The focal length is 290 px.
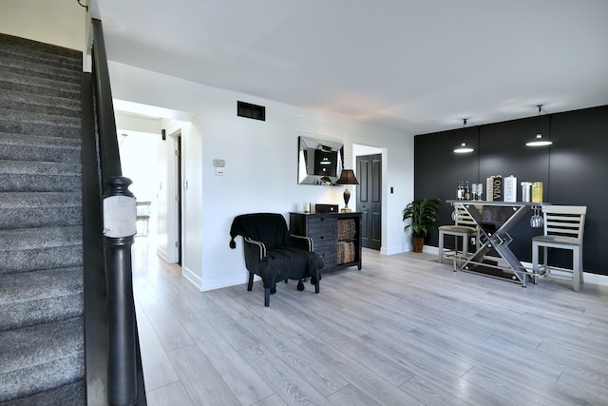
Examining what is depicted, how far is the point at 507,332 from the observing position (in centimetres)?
255

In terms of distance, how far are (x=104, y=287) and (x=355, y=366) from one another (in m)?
1.64

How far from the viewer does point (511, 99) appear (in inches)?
152

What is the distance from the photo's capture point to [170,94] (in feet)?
10.8

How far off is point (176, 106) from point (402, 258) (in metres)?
4.55

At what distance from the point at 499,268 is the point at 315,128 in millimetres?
3421

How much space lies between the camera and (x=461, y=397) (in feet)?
5.61

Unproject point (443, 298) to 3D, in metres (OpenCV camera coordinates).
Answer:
(1.63, 1.11, 3.37)

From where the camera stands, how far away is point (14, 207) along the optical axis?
1611 mm

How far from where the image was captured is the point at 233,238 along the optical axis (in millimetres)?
3627

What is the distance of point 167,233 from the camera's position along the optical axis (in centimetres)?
482

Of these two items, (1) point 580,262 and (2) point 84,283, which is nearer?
(2) point 84,283

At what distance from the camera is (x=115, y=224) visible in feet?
2.74

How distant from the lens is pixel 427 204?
5.95 m

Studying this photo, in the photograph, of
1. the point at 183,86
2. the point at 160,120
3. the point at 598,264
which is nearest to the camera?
the point at 183,86

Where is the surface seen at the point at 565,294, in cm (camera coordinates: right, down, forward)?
(325, 113, 358)

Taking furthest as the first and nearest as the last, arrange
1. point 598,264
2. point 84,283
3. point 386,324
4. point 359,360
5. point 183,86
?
1. point 598,264
2. point 183,86
3. point 386,324
4. point 359,360
5. point 84,283

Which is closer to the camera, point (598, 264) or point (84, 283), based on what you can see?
point (84, 283)

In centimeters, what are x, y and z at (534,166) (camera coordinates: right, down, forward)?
(373, -58, 466)

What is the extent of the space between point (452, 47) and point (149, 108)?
3114 mm

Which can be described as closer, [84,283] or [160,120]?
[84,283]

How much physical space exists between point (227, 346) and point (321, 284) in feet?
5.88

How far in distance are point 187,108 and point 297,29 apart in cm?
174
